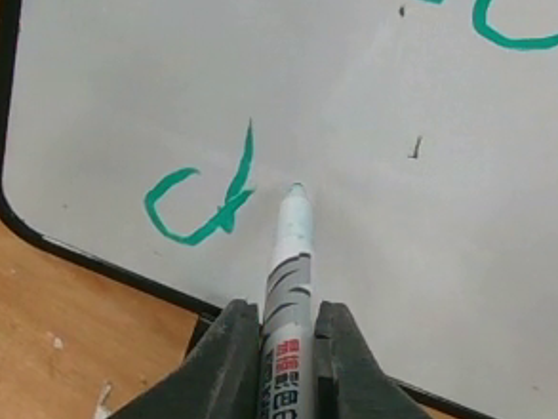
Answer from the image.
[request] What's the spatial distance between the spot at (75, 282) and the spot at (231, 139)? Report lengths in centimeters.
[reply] 9.5
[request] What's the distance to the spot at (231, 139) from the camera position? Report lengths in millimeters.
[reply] 210
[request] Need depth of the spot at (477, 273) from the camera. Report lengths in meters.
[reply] 0.214
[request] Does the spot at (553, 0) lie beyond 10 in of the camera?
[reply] No.
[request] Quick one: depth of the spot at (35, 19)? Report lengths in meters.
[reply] 0.205
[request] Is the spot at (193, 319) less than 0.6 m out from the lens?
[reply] Yes.
